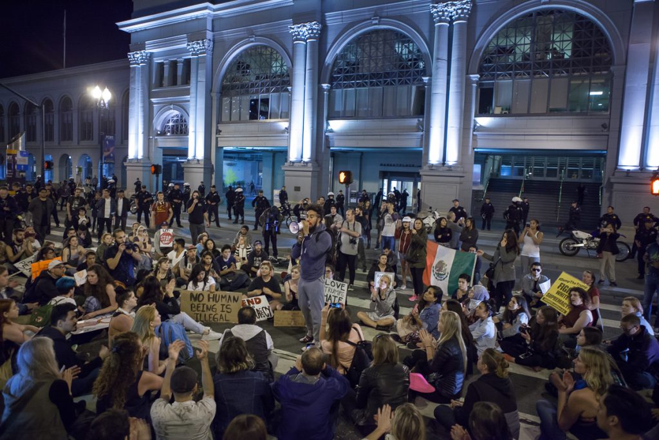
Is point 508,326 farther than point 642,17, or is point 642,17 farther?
point 642,17

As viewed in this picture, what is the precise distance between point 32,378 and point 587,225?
28240 millimetres

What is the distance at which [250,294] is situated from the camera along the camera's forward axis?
9.45 meters

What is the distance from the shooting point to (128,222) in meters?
23.4

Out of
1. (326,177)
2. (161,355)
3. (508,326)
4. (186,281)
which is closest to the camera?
(161,355)

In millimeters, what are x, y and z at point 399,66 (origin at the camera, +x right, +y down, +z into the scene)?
(3874, -8455, 26172)

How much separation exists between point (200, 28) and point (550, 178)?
2566cm

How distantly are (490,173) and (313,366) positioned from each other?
101 ft

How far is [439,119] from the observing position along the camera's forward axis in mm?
23906

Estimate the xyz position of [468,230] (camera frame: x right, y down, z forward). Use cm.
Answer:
(378, 28, 1293)

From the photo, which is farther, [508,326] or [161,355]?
[508,326]

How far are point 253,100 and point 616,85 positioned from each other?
67.7 feet

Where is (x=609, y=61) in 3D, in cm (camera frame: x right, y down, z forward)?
(1253, -708, 2128)

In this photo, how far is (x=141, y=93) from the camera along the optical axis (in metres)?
35.8

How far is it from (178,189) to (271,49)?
1302 cm

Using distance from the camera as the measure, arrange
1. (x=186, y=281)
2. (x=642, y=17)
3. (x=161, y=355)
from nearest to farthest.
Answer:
1. (x=161, y=355)
2. (x=186, y=281)
3. (x=642, y=17)

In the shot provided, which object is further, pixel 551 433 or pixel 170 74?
pixel 170 74

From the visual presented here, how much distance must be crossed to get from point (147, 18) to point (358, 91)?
18.0 meters

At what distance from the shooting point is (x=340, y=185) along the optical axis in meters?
33.9

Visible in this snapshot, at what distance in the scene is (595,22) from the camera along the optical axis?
2109 cm

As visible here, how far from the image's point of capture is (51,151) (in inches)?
1934

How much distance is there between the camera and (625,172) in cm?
2009

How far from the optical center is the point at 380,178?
35031 millimetres
